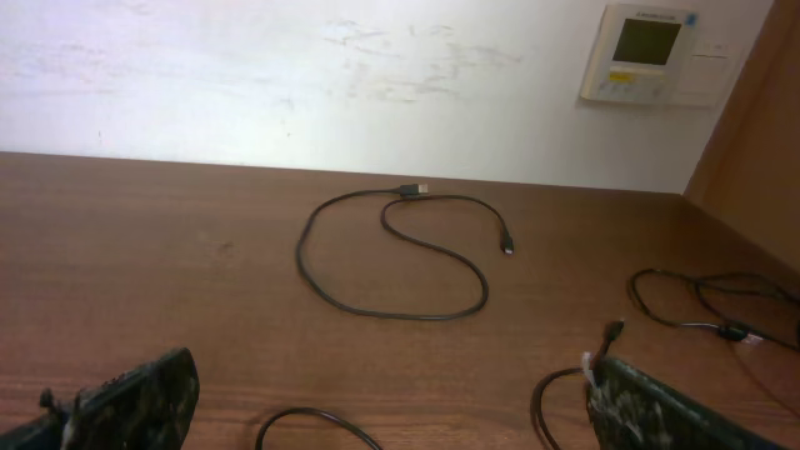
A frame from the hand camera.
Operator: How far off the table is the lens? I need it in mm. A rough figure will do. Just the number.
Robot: 247
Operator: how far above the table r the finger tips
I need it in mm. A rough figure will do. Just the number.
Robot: 170
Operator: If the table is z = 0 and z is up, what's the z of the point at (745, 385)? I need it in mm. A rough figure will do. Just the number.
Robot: 0
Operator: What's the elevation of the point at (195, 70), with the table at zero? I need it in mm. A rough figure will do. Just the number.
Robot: 131
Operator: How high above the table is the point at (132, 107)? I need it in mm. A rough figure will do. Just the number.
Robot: 74
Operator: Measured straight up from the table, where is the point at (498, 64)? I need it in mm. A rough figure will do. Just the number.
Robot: 173
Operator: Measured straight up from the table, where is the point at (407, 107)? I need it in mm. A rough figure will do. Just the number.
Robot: 103
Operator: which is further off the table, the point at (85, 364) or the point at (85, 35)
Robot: point at (85, 35)
